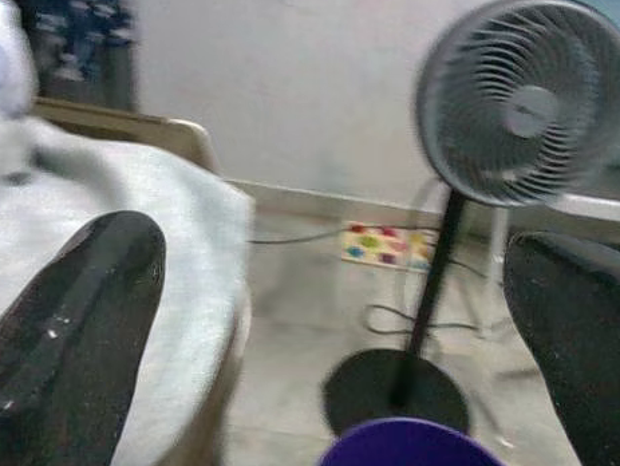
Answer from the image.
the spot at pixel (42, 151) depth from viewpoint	0.282m
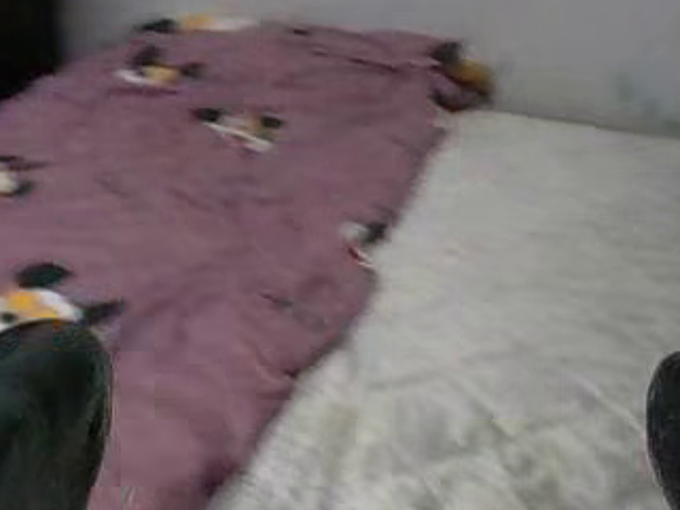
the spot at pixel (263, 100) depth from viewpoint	1.230m
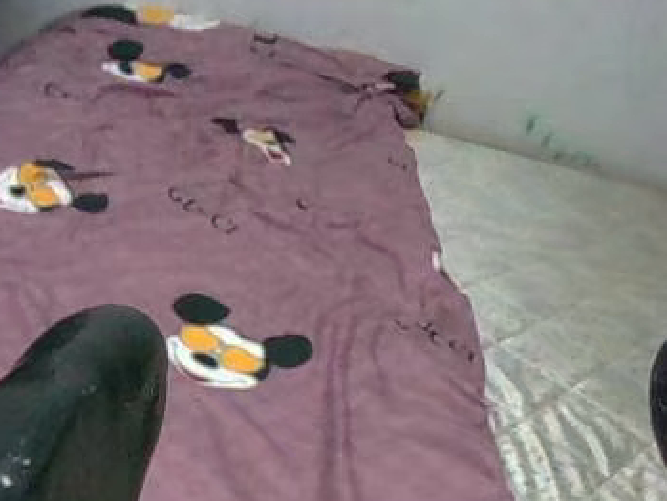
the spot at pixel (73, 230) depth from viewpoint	0.808m
